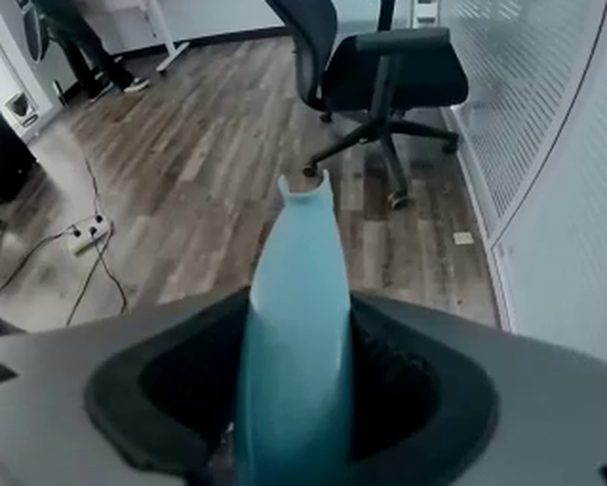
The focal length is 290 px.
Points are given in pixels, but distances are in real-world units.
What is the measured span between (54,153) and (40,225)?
0.827 m

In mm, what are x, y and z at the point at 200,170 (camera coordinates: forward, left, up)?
(1391, 534, 353)

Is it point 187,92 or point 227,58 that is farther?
point 227,58

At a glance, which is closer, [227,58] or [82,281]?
[82,281]

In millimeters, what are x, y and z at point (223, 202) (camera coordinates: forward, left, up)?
(1258, 361, 170)

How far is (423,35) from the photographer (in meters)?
0.537

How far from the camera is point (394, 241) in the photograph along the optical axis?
40.49 inches

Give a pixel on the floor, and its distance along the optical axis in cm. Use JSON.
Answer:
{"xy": [212, 153], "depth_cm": 145.5}

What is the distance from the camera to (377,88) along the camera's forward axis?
717 millimetres

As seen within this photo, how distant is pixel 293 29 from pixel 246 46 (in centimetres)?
204.7

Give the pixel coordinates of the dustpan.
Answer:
[299,286]

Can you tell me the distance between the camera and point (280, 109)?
1.583 m

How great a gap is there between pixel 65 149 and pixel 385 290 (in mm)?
2360

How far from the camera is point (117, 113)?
1.888m

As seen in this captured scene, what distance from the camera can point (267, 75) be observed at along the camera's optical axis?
1.858 meters

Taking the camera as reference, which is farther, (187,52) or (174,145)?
(187,52)

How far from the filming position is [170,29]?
2.236 m

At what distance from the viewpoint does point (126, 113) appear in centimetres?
185.5

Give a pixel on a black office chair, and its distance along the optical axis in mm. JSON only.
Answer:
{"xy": [343, 46], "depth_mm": 980}

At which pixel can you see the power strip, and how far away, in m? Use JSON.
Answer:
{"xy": [90, 233], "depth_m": 1.199}

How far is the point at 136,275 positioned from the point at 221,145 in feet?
2.636
